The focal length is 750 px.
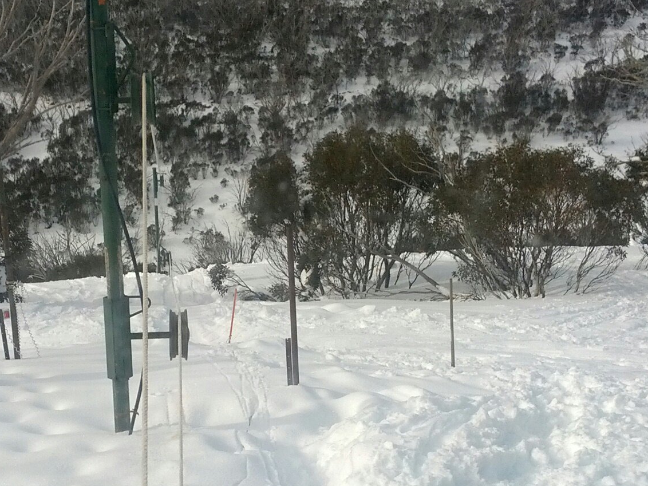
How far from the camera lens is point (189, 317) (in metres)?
10.0

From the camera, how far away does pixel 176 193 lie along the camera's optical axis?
24.5m

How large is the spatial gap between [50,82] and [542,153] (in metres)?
20.5

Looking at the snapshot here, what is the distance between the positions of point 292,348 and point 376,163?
9616mm

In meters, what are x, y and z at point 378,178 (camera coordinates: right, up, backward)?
(0.99, 1.19, -14.34)

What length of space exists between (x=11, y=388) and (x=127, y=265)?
463 inches

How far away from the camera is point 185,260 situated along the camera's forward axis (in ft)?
65.3

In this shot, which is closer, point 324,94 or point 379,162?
point 379,162

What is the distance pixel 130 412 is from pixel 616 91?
28353mm

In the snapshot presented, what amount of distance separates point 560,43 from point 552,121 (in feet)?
21.4

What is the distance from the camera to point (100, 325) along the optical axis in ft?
32.6

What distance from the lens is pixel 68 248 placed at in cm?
1889

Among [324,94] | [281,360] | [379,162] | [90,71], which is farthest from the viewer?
[324,94]

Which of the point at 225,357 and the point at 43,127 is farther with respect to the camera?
the point at 43,127

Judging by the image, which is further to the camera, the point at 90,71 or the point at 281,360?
the point at 281,360

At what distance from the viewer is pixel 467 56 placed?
3180 centimetres

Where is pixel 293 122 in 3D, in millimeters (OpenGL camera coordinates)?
(-1170, 4446, -28448)

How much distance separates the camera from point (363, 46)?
32.4m

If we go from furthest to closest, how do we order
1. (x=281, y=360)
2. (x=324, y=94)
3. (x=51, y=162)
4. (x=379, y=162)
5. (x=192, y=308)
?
(x=324, y=94), (x=51, y=162), (x=379, y=162), (x=192, y=308), (x=281, y=360)

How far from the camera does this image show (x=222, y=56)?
31.7 meters

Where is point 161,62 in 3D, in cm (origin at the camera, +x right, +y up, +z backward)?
(-647, 708, -2994)

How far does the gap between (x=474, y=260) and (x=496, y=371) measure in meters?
7.33

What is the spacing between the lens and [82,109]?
95.8 ft
